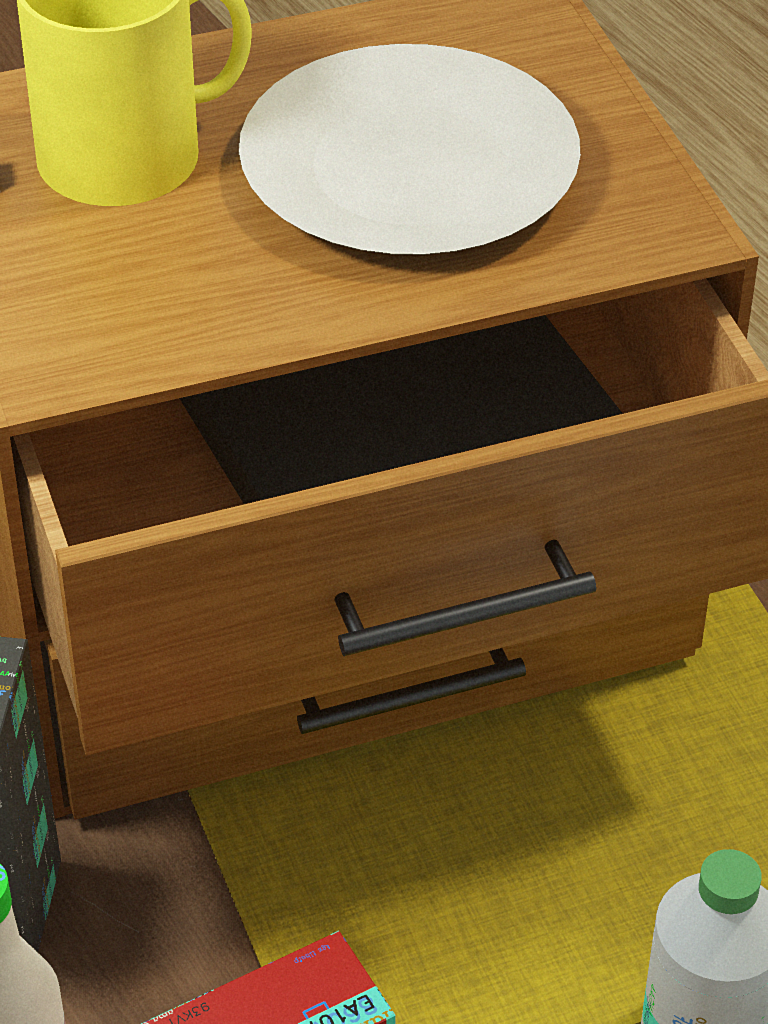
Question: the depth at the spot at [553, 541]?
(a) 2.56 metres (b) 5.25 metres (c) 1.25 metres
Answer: (c) 1.25 metres

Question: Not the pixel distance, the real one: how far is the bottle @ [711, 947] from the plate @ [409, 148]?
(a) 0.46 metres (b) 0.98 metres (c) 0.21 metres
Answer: (a) 0.46 metres

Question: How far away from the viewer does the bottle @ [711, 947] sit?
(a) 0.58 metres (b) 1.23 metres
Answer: (b) 1.23 metres

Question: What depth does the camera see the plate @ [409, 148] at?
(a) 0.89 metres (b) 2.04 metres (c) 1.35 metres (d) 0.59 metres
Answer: (c) 1.35 metres

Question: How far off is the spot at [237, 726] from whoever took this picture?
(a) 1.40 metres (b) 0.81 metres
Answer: (a) 1.40 metres

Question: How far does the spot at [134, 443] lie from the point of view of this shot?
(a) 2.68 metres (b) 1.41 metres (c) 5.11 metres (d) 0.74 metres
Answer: (b) 1.41 metres

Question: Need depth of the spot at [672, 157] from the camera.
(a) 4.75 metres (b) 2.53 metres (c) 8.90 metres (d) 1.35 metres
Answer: (d) 1.35 metres

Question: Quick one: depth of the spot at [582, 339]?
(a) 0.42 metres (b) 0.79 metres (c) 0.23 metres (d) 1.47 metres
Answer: (d) 1.47 metres

